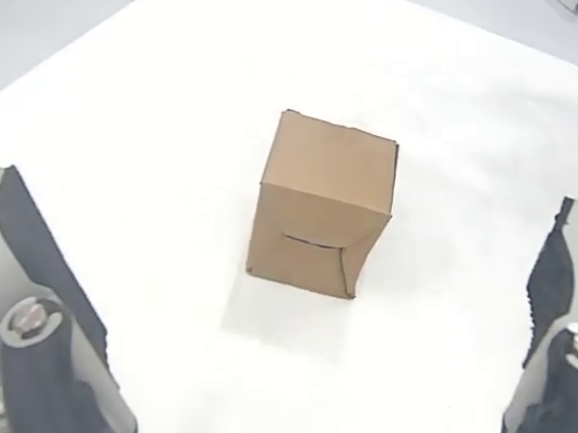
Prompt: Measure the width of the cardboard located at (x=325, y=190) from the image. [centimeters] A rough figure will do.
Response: Around 8 cm.

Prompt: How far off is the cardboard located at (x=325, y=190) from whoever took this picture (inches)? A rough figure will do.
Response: Around 11 in.

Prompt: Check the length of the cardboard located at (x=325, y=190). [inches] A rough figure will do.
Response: Around 4 in.

